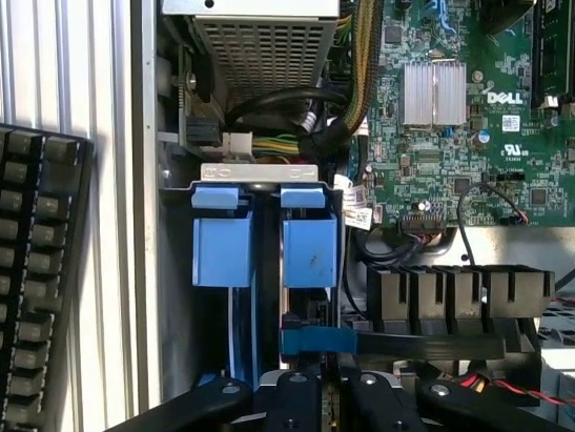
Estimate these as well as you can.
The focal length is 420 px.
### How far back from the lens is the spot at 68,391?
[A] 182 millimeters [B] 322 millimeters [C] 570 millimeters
B

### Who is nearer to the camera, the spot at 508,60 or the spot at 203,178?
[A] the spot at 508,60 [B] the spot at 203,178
B

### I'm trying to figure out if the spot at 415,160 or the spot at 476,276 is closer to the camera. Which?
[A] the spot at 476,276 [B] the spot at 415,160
A

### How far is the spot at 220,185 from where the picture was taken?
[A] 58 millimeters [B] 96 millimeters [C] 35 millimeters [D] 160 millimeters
D

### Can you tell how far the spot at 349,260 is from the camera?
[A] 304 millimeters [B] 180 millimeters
A

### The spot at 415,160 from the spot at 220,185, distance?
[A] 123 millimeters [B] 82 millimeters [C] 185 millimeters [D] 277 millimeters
C

